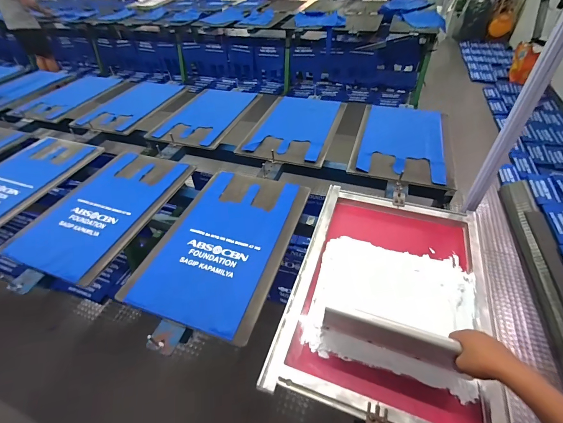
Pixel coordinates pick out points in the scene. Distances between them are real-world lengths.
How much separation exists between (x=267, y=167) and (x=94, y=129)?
99.7cm

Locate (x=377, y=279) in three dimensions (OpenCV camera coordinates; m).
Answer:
(0.270, 0.192, 0.780)

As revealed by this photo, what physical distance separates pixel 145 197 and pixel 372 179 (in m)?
0.88

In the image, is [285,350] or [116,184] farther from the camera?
[116,184]

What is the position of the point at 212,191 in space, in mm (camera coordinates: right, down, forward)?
(-264, -76, 1059)

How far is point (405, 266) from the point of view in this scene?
78.6cm

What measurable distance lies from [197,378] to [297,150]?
3.965 feet

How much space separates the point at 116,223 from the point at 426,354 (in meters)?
1.00

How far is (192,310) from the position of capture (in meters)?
0.72

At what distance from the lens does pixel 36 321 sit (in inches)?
60.63

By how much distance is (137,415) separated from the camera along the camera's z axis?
4.266 feet

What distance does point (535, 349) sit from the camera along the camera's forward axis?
132.2cm

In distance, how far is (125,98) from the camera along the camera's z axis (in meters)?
1.72

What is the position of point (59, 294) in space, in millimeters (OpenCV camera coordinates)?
(-1305, 488, 1622)

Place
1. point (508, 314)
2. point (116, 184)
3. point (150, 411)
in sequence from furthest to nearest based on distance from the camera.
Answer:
1. point (508, 314)
2. point (150, 411)
3. point (116, 184)

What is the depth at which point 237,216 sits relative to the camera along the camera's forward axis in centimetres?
95.8

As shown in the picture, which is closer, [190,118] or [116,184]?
[116,184]

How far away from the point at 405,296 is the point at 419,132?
866 millimetres

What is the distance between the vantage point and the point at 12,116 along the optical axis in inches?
62.44

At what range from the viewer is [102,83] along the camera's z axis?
6.096 ft

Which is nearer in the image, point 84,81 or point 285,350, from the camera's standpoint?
point 285,350

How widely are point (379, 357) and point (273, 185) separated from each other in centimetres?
65.8

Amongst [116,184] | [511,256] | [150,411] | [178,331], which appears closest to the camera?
[178,331]
